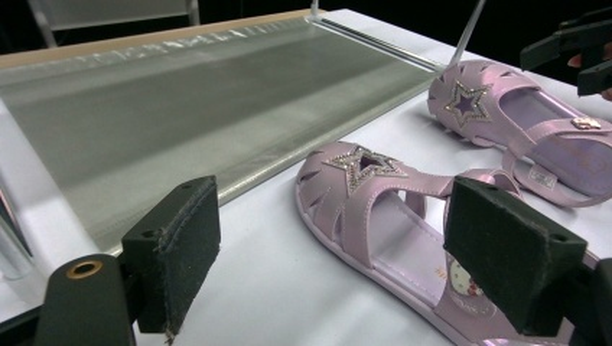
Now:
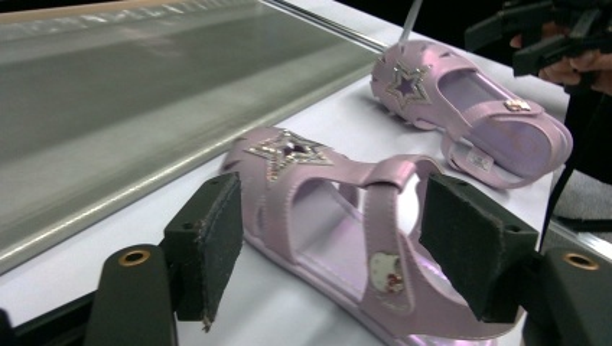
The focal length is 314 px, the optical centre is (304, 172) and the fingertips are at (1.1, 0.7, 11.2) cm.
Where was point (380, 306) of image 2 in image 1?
[459, 309]
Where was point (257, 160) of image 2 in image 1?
[335, 171]
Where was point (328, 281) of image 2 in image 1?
[402, 285]
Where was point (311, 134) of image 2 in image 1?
[377, 149]
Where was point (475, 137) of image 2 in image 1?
[537, 155]
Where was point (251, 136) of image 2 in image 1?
[326, 149]
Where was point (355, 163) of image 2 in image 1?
[430, 176]
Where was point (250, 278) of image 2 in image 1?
[328, 280]
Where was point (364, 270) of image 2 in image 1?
[438, 275]
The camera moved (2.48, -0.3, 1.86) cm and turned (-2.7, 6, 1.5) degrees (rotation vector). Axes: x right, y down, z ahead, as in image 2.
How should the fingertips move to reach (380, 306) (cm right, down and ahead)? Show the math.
Match in image 1: (459, 309)
Lens distortion: small
Without the rotation = (459, 309) rotated by (2.7, -6, -1.5) degrees = (421, 283)
Parallax in x = 421 − 380 = 41 px
Pixels from centre = 421 − 304 = 117 px
Depth = (focal length × move right − pixels from centre × move ahead) / parallax = (314 × 2.48 − 117 × 1.86) / 41 = (778.72 − 217.62) / 41 = 561.1 / 41 = 13.7 cm
Right of the camera = (x − centre x) × depth / focal length = (380 − 304) × 13.7 / 314 = 3.3 cm
Down from the camera = (y − centre y) × depth / focal length = (306 − 172) × 13.7 / 314 = 5.8 cm
Offset = (right, down, depth) − fingertips = (3.3, 5.8, 13.7) − (1.1, 0.7, 11.2) = (2.2, 5.1, 2.5) cm
If I closed now, would that point be between the fingertips? no
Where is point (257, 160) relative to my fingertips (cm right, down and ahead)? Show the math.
Match in image 1: (335, 171)
Lens distortion: small
Without the rotation = (335, 171) rotated by (2.7, -6, -1.5) degrees = (302, 156)
Parallax in x = 302 − 257 = 45 px
Pixels from centre = 302 − 304 = -2 px
Depth = (focal length × move right − pixels from centre × move ahead) / parallax = (314 × 2.48 − (-2) × 1.86) / 45 = (778.72 − (-3.72)) / 45 = 782.44 / 45 = 17.4 cm
Right of the camera = (x − centre x) × depth / focal length = (257 − 304) × 17.4 / 314 = -2.6 cm
Down from the camera = (y − centre y) × depth / focal length = (160 − 172) × 17.4 / 314 = -0.7 cm
Offset = (right, down, depth) − fingertips = (-2.6, -0.7, 17.4) − (1.1, 0.7, 11.2) = (-3.7, -1.4, 6.2) cm
If I closed now, would that point be between the fingertips? no
